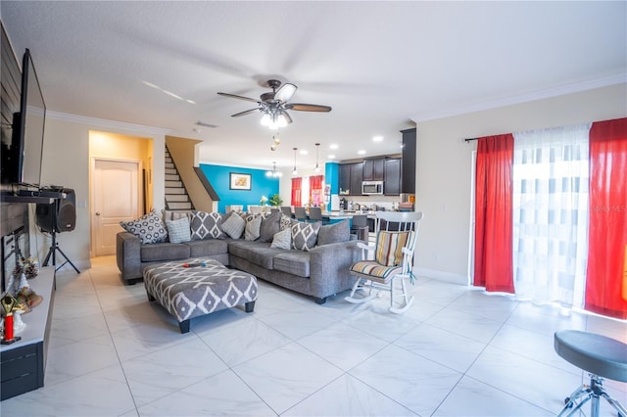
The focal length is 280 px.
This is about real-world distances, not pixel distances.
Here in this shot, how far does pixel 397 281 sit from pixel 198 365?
3.08 meters

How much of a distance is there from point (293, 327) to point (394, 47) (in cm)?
265

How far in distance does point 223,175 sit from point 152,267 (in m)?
7.80

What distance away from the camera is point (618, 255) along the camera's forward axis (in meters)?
2.78

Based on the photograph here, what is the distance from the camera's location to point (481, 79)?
3023 millimetres

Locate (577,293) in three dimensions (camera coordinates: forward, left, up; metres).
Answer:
(3.03, -2.89, -0.93)

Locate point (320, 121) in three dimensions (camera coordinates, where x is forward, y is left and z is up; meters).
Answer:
(4.73, -0.13, 1.48)

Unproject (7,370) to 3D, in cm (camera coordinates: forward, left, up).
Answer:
(154, 171, -90)

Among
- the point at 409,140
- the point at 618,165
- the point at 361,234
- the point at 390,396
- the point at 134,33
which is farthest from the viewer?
the point at 361,234

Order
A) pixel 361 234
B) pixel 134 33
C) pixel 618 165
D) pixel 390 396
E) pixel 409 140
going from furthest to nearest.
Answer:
pixel 361 234 → pixel 409 140 → pixel 618 165 → pixel 134 33 → pixel 390 396

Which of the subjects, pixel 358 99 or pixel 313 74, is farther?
pixel 358 99

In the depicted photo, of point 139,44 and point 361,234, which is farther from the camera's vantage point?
point 361,234

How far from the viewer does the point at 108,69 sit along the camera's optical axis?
113 inches

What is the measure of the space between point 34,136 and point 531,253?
530 centimetres

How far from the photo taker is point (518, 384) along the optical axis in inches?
70.7

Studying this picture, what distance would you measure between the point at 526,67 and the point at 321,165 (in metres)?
7.65

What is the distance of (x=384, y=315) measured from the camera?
2.83 m

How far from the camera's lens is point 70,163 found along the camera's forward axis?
4.57 metres

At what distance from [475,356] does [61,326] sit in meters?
3.49

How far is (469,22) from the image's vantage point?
207cm

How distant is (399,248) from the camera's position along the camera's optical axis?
126 inches

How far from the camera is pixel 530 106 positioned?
338cm

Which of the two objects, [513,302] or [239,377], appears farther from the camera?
[513,302]
